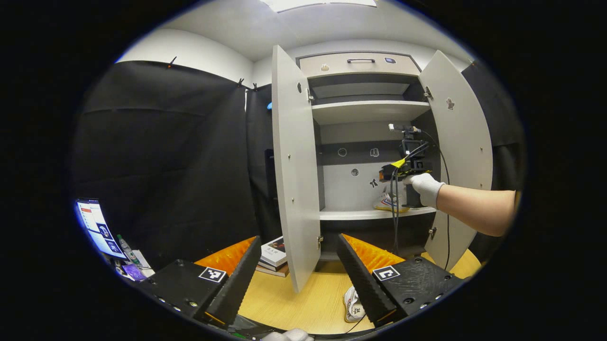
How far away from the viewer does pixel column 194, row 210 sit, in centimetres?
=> 68.8 centimetres
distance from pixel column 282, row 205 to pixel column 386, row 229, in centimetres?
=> 63.3 centimetres
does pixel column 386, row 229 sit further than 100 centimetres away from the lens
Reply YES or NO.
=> NO
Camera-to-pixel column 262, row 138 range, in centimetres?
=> 105.8 centimetres
